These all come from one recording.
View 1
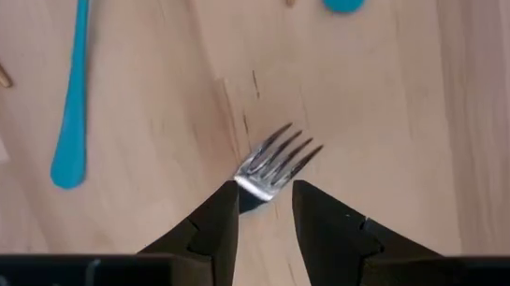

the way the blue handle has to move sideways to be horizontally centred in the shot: right.
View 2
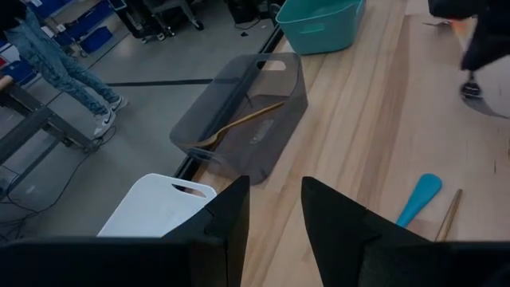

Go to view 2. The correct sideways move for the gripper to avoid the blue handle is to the left.
